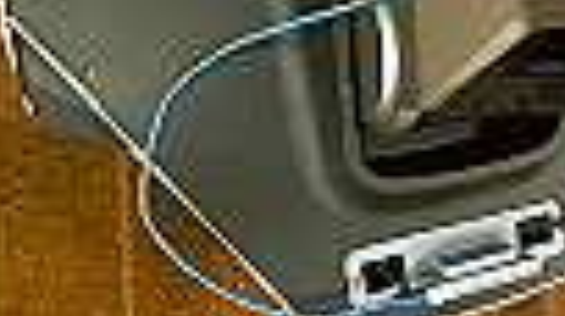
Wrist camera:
<question>What's the depth to the spot at [36, 302] (centimeters)? Leave out the unit.</question>
<answer>66.7</answer>
<question>From where this photo was taken, how far away is the spot at [445, 13] (centimeters)? Leave out the unit.</question>
<answer>26.5</answer>
<question>Say how much deeper the spot at [102, 257] sits than the spot at [418, 224]. [centimeters] Leave out the unit.</question>
<answer>26.7</answer>
<question>Tell me whether the spot at [163, 74] is closer to the camera than the spot at [13, 213].</question>
<answer>yep</answer>
